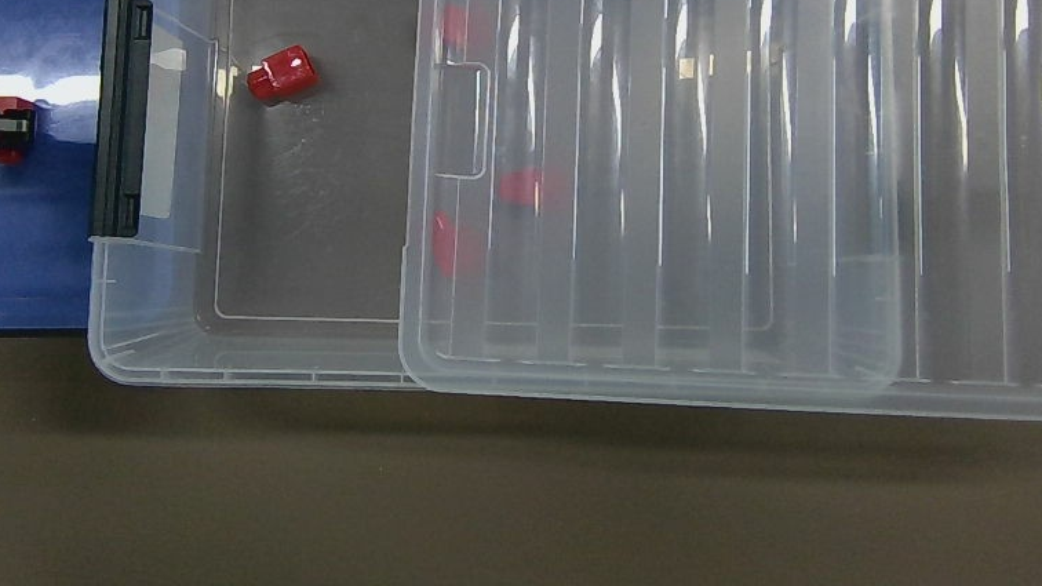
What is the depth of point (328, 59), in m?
0.870
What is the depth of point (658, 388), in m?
0.654
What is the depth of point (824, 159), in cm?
67.9
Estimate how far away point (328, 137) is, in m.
0.857
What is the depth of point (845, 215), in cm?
68.2
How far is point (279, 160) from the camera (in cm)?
85.1
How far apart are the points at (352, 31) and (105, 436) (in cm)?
42.0
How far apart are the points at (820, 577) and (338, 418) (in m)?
0.440
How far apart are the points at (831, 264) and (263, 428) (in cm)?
49.9
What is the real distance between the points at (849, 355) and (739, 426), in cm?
19.7
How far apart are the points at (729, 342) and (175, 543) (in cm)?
50.8
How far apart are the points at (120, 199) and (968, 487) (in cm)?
74.4
